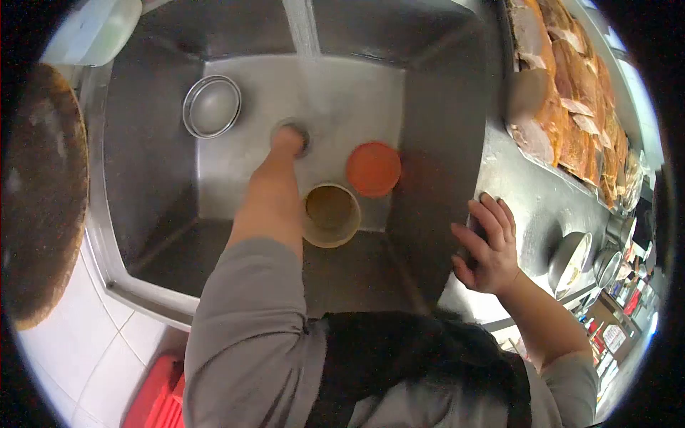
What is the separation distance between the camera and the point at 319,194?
0.517 metres

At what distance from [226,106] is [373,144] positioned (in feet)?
1.270

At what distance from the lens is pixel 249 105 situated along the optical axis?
50.3cm

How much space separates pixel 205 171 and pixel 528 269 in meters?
0.840

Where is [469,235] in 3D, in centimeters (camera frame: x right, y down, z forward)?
(17.9, 2.2, 25.4)

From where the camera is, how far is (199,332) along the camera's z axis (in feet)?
0.458

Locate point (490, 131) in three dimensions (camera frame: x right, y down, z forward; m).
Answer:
(0.208, -0.118, 0.222)

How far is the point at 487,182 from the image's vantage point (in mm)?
246

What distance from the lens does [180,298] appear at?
28.0 centimetres

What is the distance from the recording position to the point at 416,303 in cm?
35.9

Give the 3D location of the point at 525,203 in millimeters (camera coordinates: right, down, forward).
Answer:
(314, -26, 259)

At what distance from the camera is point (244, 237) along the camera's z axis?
24.3 centimetres

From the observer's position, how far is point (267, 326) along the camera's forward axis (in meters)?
0.155

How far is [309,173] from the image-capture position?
567mm

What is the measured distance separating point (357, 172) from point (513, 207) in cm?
37.9
